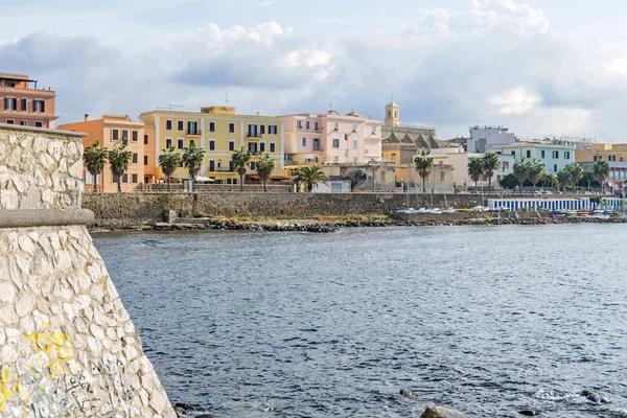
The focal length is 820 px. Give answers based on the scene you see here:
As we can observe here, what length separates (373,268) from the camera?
1918 inches

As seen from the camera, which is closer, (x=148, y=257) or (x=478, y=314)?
(x=478, y=314)

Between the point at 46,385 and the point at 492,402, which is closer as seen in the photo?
the point at 46,385

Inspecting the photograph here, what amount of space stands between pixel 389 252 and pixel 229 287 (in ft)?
72.5

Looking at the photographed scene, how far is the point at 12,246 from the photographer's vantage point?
9812 mm

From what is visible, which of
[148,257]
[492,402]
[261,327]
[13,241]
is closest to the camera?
[13,241]

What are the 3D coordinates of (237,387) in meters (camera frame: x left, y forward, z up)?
(1.90, 20.44, -4.46)

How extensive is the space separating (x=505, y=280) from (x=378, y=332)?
18.7m

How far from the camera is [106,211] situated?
73.9 meters

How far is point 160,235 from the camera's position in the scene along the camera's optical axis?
225ft

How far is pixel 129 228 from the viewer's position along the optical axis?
73.9 m

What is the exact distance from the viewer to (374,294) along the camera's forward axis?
37750 mm

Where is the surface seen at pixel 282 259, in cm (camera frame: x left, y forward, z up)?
(196, 5188, -322)

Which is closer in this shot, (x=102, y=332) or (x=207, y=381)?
(x=102, y=332)

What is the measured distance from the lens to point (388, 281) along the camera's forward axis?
140 feet

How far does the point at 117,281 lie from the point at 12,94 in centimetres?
4274

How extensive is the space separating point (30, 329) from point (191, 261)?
40.0m

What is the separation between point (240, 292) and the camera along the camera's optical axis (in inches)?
1476

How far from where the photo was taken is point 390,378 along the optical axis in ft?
70.0

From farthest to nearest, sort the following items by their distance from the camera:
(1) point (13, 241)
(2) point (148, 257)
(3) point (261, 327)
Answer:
1. (2) point (148, 257)
2. (3) point (261, 327)
3. (1) point (13, 241)

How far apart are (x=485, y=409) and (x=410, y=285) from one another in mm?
22187

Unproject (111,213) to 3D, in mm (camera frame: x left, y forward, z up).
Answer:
(18397, 74250, -428)

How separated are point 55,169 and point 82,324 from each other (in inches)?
82.1
